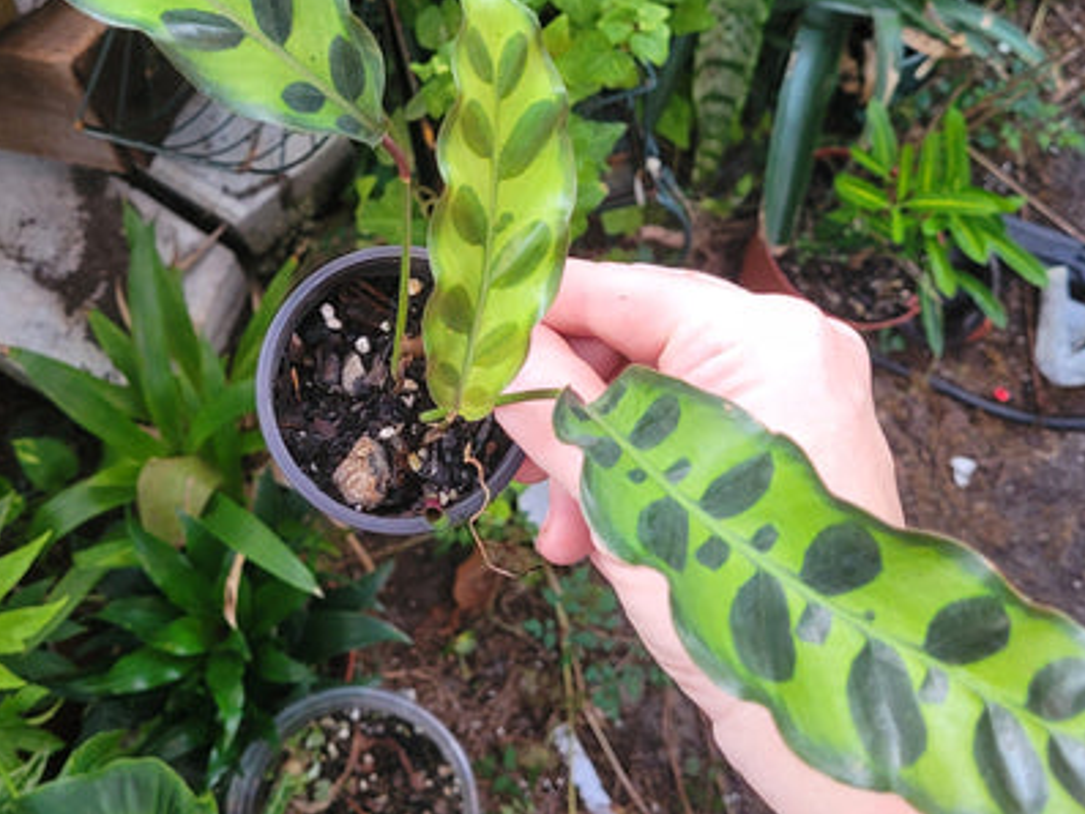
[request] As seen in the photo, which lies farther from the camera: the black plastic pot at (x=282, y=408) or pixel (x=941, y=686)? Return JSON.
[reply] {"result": "black plastic pot at (x=282, y=408)"}
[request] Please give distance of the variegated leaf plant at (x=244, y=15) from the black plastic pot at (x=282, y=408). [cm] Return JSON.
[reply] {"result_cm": 20}
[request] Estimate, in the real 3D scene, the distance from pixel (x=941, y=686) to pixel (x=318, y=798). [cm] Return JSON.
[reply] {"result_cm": 63}
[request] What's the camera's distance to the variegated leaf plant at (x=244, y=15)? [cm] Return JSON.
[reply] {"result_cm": 55}
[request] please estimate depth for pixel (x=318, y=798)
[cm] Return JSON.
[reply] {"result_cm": 101}
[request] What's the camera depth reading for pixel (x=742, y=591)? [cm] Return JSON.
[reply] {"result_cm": 49}
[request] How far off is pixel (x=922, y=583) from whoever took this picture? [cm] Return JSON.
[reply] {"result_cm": 48}
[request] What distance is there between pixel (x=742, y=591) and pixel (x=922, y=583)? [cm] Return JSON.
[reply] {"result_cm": 5}
